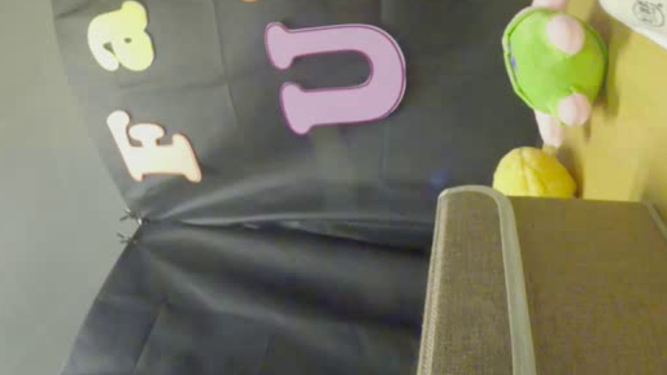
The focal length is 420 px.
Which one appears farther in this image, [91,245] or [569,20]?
[91,245]

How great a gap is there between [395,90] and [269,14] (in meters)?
0.363

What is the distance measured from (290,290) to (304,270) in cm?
7.6

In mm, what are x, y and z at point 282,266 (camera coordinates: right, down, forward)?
(-154, 255, 1222)

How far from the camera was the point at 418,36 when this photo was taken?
2.789 ft

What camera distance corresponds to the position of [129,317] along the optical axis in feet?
4.175

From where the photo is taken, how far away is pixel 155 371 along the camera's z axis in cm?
105.3

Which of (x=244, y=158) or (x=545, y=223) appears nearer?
(x=545, y=223)

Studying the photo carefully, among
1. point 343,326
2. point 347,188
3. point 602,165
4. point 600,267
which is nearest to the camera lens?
point 600,267

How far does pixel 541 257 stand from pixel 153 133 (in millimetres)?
1296

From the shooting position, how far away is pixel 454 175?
3.386ft

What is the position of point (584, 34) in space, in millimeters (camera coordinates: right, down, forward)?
(225, -189, 343)

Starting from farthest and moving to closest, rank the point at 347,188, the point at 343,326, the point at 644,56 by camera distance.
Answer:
1. the point at 347,188
2. the point at 343,326
3. the point at 644,56

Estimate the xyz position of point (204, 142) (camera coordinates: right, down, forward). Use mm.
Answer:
(-390, -168, 1240)

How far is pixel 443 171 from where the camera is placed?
3.401 ft

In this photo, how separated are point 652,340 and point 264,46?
3.289 feet

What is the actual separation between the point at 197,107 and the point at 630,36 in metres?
1.059

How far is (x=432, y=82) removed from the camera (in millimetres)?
911

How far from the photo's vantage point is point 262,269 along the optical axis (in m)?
1.246

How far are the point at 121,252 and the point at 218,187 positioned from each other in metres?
0.651

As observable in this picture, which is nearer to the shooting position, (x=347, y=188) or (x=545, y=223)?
(x=545, y=223)

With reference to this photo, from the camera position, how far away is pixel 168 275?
1.379 metres

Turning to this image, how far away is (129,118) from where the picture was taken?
1263mm
